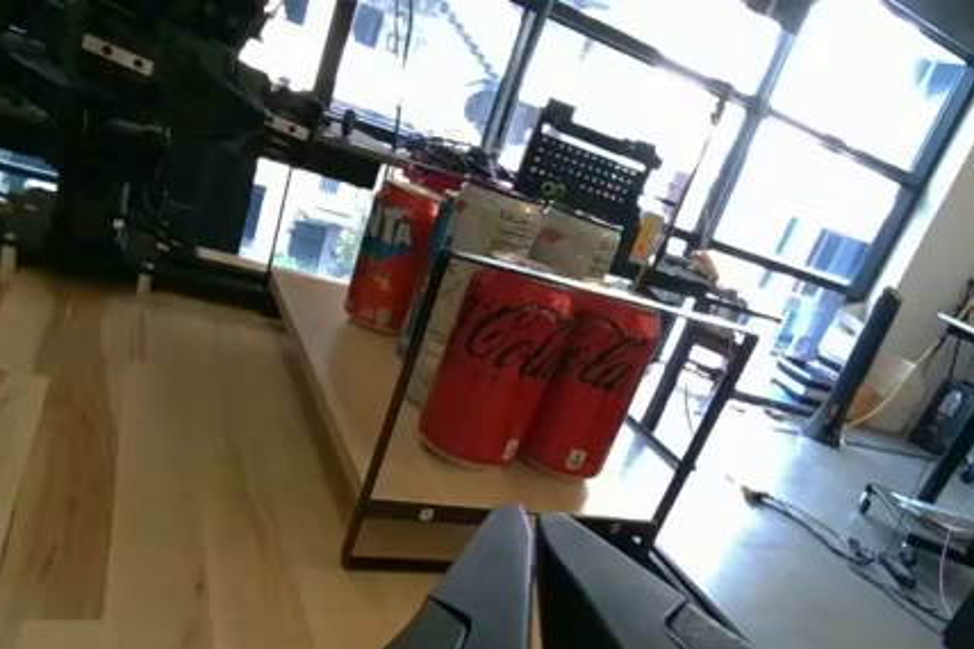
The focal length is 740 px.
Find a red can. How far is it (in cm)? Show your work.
Pixel: (390, 265)
Edges: (373, 326), (415, 186)
Span in the image = sqrt((415 - 373)^2 + (326 - 186)^2) = 146 px
Physical span: about 12.1 cm
Distance from the camera = focal length * physical span / span in the image = 740 * 12.1 / 146 = 61.3 cm
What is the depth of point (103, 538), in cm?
35.4
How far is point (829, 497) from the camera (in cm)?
368.7
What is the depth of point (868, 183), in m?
4.353
